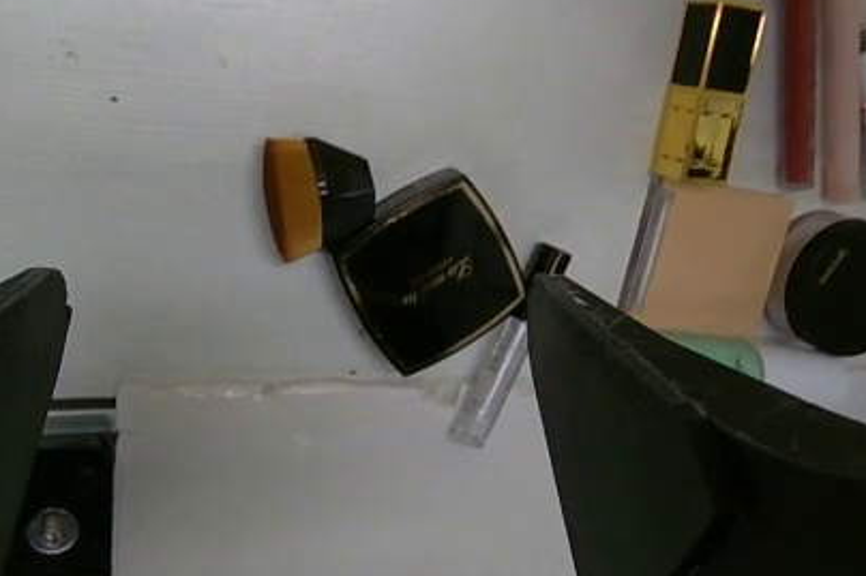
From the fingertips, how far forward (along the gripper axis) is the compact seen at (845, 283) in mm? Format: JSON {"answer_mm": 120}
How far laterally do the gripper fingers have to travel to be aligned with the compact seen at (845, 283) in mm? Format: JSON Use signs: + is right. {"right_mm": 232}
